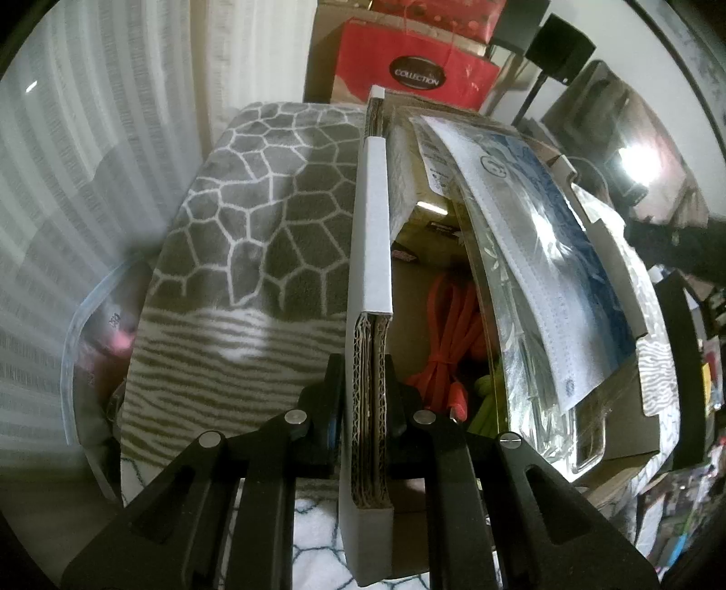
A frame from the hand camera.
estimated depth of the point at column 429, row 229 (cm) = 13.5
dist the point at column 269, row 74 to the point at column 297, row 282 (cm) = 34.7
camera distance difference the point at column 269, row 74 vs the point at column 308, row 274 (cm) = 13.9
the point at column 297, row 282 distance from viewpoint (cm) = 14.8
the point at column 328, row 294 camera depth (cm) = 14.8
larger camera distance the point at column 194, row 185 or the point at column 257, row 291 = point at column 194, row 185
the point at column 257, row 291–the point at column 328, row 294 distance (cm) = 3.8
